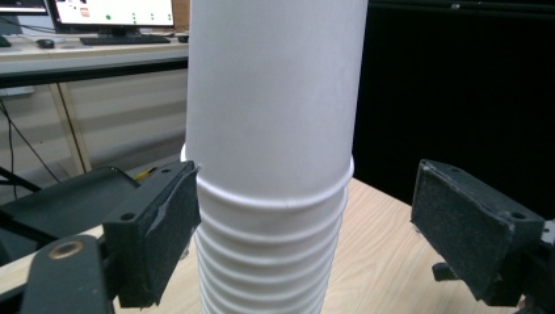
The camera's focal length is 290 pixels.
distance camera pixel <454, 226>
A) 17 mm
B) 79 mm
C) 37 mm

B

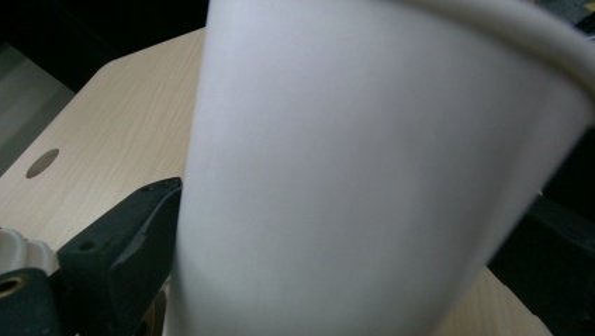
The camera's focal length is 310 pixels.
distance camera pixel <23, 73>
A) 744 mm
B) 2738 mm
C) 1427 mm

C

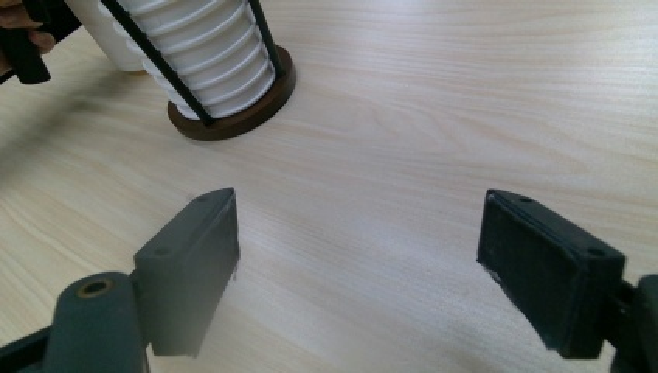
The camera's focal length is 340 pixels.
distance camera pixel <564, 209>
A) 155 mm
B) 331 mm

A

